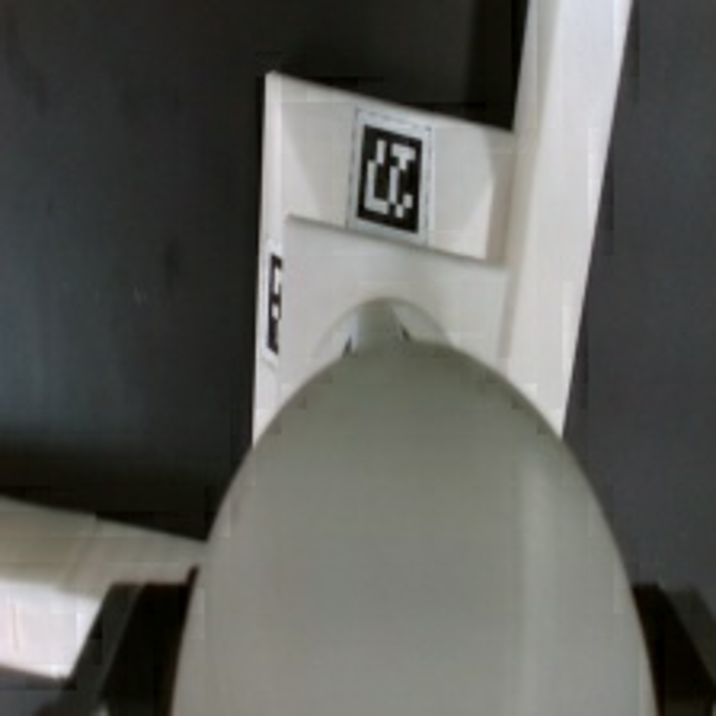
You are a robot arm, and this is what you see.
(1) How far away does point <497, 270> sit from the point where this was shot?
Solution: From the lens, point <497, 270> is about 12.8 cm away.
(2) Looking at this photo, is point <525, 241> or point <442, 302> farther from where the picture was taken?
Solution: Between point <525, 241> and point <442, 302>, the object deeper in the scene is point <525, 241>.
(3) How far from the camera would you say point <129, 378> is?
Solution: Point <129, 378> sits 20.0 cm from the camera.
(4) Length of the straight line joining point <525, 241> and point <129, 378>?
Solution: The 3D distance between point <525, 241> and point <129, 378> comes to 15.1 cm.
